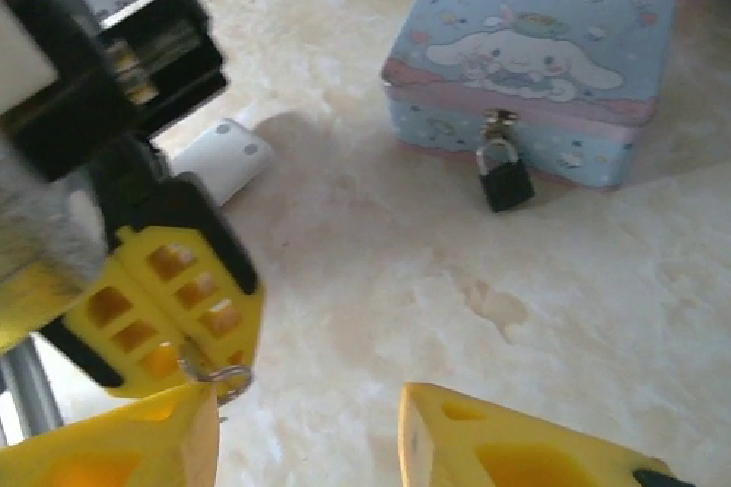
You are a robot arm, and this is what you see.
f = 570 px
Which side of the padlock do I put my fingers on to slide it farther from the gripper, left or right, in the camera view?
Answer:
left
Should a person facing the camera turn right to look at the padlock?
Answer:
no
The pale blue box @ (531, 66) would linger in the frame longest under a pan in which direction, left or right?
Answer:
right
